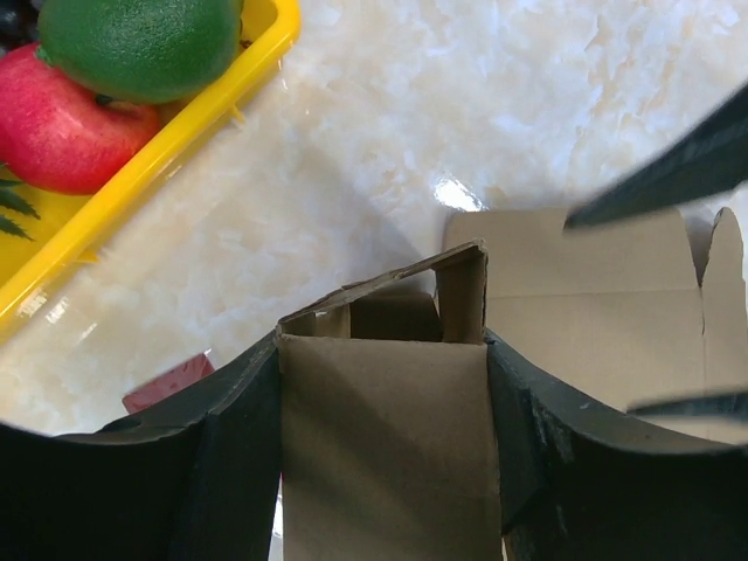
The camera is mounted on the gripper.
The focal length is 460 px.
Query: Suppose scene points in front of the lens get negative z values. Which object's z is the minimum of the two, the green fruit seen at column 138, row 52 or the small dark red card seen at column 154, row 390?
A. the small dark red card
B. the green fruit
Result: A
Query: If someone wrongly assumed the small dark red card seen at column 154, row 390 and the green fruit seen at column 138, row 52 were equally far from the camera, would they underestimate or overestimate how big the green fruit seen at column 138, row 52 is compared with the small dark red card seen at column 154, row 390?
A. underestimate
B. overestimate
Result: B
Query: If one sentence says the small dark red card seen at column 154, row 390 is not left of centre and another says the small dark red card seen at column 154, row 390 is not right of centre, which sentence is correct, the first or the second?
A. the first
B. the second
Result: B
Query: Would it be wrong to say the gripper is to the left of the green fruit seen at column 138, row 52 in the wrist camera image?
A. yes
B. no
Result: A
